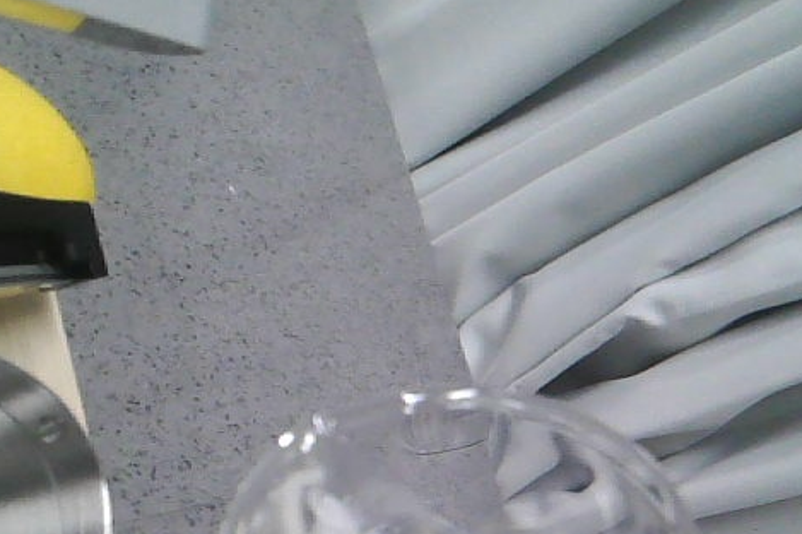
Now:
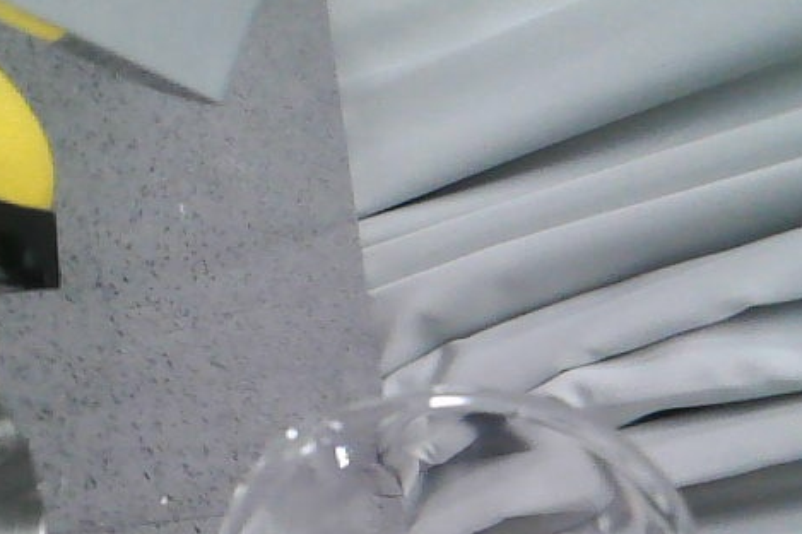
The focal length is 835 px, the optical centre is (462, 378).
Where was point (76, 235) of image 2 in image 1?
[134, 230]
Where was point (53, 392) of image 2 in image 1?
[137, 384]
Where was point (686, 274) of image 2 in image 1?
[755, 165]
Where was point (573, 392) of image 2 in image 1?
[652, 309]
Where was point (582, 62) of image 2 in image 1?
out of view
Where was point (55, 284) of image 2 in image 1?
[103, 273]
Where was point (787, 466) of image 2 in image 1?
out of view
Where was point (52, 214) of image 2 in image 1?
[86, 204]
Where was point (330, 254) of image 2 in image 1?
[387, 211]
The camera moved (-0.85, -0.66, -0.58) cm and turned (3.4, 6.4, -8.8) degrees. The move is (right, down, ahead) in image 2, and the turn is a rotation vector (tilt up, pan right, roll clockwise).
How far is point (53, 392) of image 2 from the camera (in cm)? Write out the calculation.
In image 1: (137, 384)
Lens distortion: small
With the camera's turn undone = (137, 384) rotated by (-3.4, -6.4, 8.8) degrees = (24, 375)
Disparity in x = 24 - 53 = -29 px
Pixels from centre = 24 - 462 = -438 px
Depth = (focal length * move right - pixels from centre * move ahead) / disparity = (835 * (-0.85) - (-438) * (-0.58)) / (-29) = (-709.75 - 254.04) / (-29) = -963.79 / (-29) = 33.2 cm
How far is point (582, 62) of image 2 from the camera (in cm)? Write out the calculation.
In image 1: out of view, so can't triangulate
Estimated depth: about 55.5 cm
